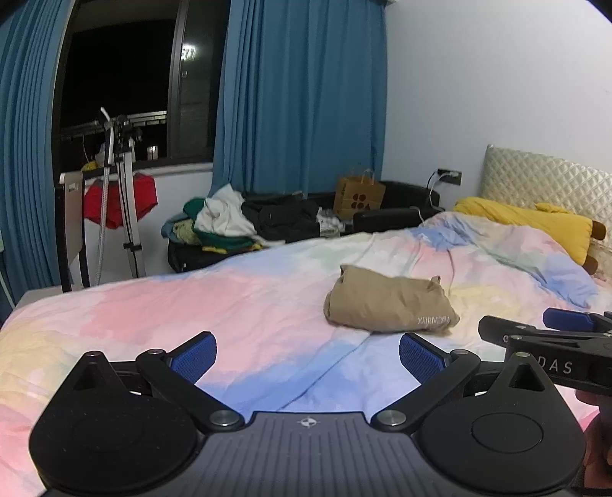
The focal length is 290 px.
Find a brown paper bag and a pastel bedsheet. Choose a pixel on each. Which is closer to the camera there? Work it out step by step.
Brown paper bag: at (358, 194), depth ≈ 187.5 cm
Pastel bedsheet: at (281, 358), depth ≈ 43.3 cm
Compare the depths: 43.3 < 187.5
Closer to the camera: pastel bedsheet
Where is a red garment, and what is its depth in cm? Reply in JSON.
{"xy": [145, 195], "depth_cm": 121.2}
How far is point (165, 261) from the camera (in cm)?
164.0
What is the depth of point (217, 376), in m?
0.386
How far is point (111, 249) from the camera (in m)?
1.403
